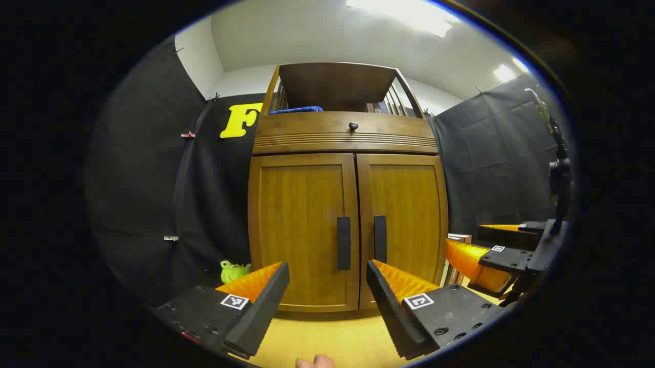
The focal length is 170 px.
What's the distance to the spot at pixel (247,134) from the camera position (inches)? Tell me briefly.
35.0 inches.

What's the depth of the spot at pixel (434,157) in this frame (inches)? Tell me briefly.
Estimated at 16.4 inches.

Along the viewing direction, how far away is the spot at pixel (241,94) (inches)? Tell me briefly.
38.9 inches.

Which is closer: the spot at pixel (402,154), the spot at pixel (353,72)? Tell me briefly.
Looks like the spot at pixel (402,154).

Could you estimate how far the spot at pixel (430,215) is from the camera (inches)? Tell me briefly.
The camera is 15.4 inches from the spot at pixel (430,215).

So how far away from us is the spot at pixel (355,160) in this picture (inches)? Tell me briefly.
I'd say 16.8 inches.

